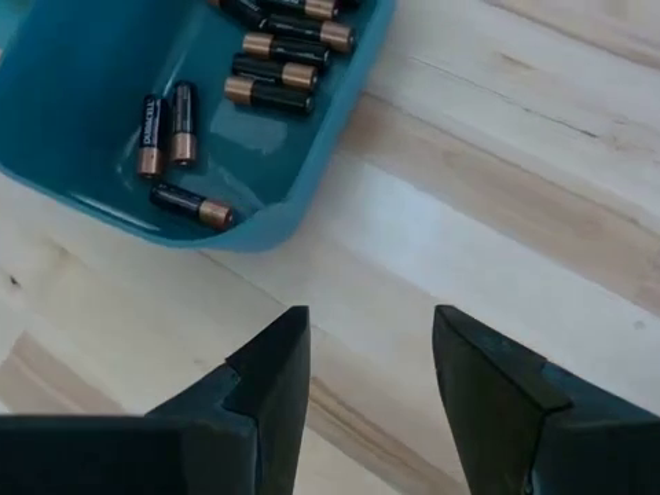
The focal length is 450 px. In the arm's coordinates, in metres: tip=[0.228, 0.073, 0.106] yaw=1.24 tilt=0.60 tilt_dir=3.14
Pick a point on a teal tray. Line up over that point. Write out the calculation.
Teal tray: pixel (59, 95)
Where the gripper would land: (397, 338)
Error right in the image ~ -0.162 m
Error up in the image ~ 0.119 m
Image right, in the arm's axes = (cos(yaw), sin(yaw)) = (cos(1.24), sin(1.24)) = (0.325, 0.946)
Image up, in the arm's axes = (-sin(yaw), cos(yaw)) = (-0.946, 0.325)
Move = error right * image right + error up * image up = -0.162 * (0.325, 0.946) + 0.119 * (-0.946, 0.325) = (-0.165, -0.115) m
Goal = tip + move = (0.228, 0.073) + (-0.165, -0.115) = (0.063, -0.042) m
Length of the move = sqrt((-0.165)**2 + (-0.115)**2) = 0.201 m
Lined up before moving (within 0.02 m)? 0.201 >= 0.02, so no
